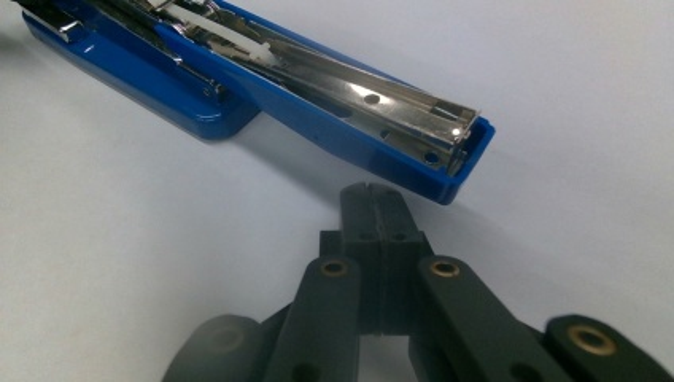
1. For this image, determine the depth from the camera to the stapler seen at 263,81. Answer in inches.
Close to 4.1 inches.
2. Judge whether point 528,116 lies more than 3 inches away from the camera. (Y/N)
Y
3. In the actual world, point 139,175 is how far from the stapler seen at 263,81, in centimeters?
It's about 6.0 centimeters.
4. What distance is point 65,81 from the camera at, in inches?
5.9 inches, roughly.
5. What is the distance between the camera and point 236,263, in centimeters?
It's roughly 10.8 centimeters from the lens.
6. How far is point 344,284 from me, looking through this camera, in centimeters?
Maybe 6.4 centimeters.
